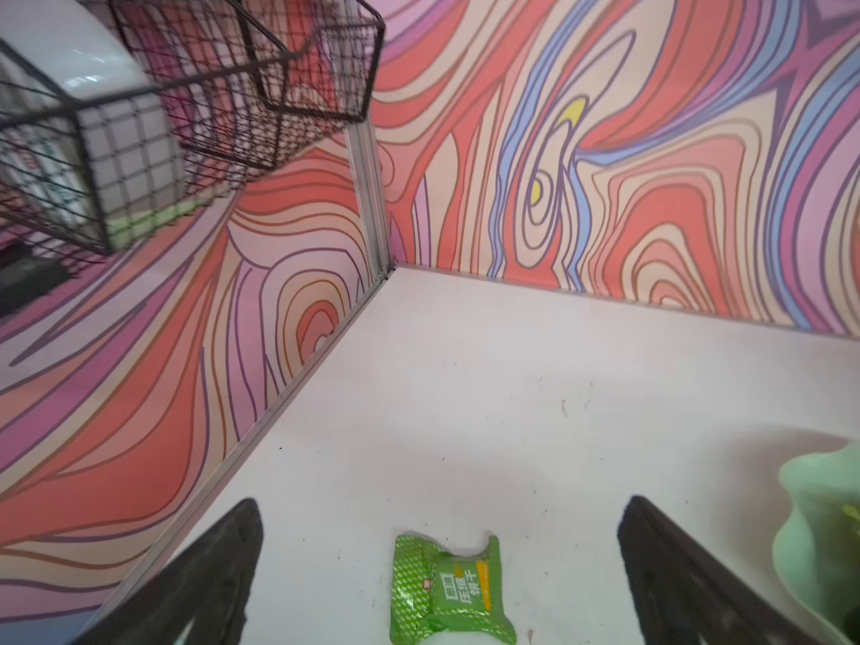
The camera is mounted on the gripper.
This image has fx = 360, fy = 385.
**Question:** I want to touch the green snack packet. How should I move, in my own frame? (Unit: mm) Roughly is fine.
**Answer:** right 9, down 202, forward 93

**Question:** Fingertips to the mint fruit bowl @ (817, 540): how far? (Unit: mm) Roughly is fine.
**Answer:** 335

